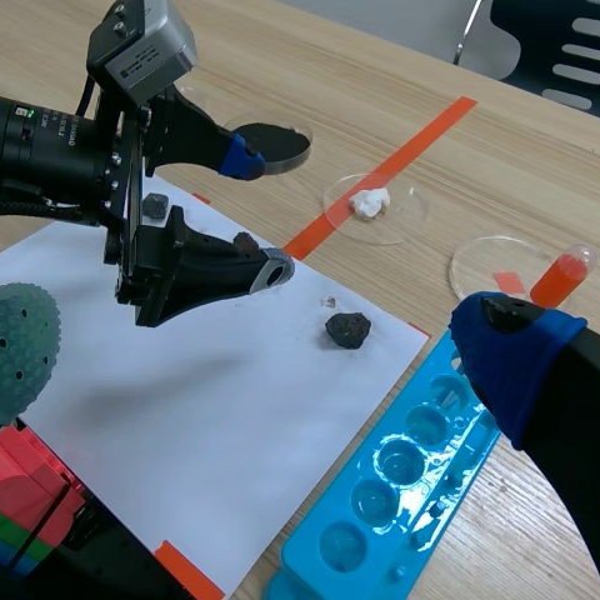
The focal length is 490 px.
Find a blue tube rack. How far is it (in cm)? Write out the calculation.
Location: (395, 476)
Opposite edges: (349, 460), (442, 531)
Size in pixels = √((442 - 349)² + (531 - 460)²) = 117 px
True size ≈ 6.1 cm
Distance from the camera = focal length · true size / size in pixels = 490 · 6.1 / 117 = 25.5 cm
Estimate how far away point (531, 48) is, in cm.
106.1
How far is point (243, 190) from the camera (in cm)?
44.0
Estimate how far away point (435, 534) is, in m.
0.257
